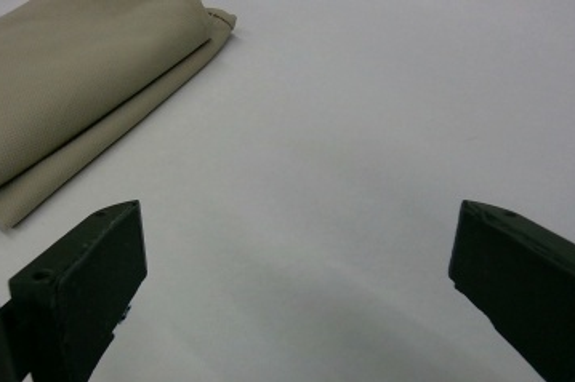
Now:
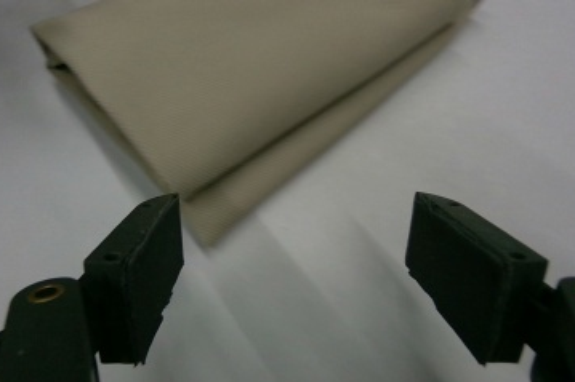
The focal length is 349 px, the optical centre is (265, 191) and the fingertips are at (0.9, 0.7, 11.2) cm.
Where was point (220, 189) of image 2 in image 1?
[16, 184]
